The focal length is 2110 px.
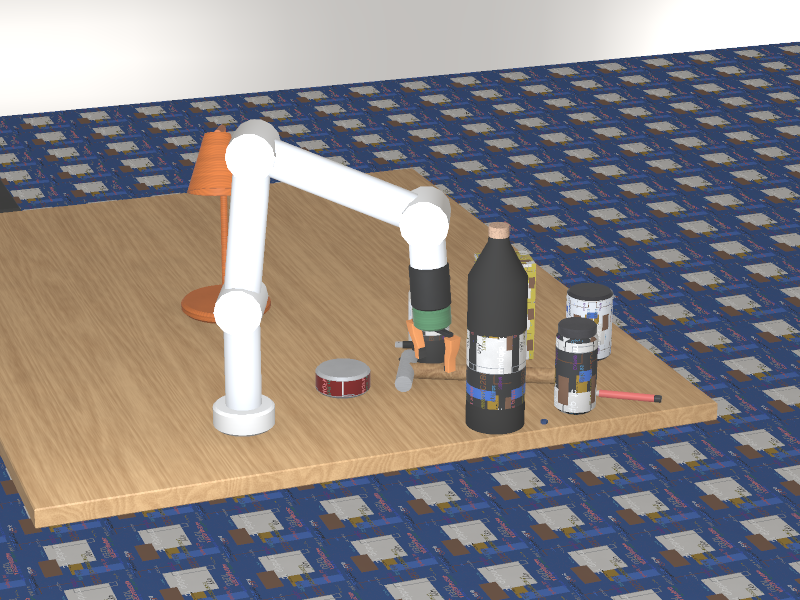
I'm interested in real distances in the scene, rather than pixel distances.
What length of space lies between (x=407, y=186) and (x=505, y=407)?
1210 millimetres

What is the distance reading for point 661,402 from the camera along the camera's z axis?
10.581ft

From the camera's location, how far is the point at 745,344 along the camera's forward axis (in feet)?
18.025

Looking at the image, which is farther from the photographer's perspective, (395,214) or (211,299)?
(211,299)

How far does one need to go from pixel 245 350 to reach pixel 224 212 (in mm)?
541

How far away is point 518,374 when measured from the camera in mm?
3092

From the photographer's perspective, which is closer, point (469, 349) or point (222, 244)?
point (469, 349)

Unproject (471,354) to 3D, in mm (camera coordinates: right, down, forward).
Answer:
(105, 80, 3090)

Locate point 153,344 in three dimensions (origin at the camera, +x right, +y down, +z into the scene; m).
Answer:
(-0.402, 0.073, 3.439)

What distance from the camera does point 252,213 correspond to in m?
2.995

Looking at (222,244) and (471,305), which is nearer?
(471,305)

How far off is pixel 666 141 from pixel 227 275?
14.373 ft

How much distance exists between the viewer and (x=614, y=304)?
5764mm

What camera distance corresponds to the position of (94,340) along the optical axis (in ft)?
11.333

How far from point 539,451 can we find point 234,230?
1.994 metres

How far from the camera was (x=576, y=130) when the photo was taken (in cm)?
735.7

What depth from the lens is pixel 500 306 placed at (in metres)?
3.040
